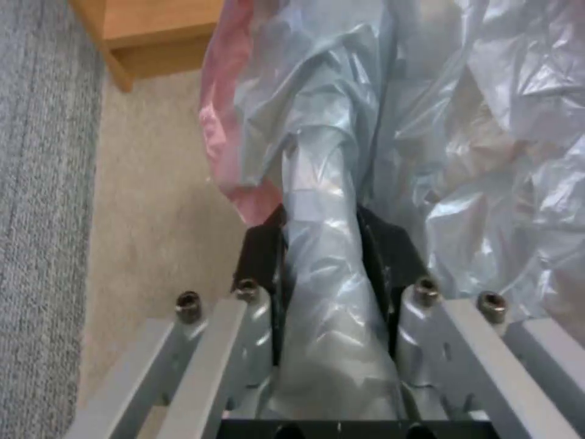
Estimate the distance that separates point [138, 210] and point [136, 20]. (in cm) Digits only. 17.9
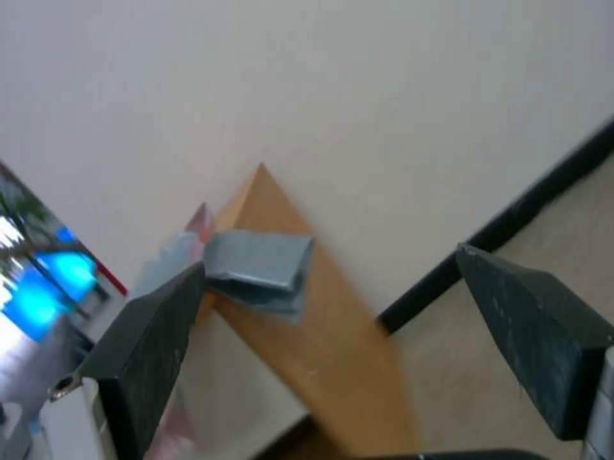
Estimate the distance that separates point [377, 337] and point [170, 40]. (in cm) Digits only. 61.8
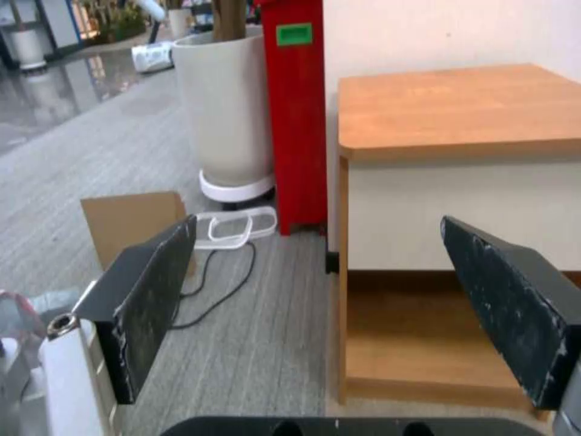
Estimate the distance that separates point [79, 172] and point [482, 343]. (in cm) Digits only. 195.5
